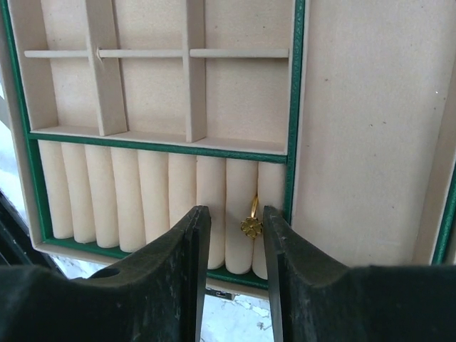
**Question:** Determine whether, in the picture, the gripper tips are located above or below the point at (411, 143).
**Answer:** In the picture, the gripper tips are below the point at (411, 143).

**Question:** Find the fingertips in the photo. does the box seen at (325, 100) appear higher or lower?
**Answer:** In the photo, the box seen at (325, 100) appears higher than the fingertips.

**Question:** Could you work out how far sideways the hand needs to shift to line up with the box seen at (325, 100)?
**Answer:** 1.6 inches right or so.

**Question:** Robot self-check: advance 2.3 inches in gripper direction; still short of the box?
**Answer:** no

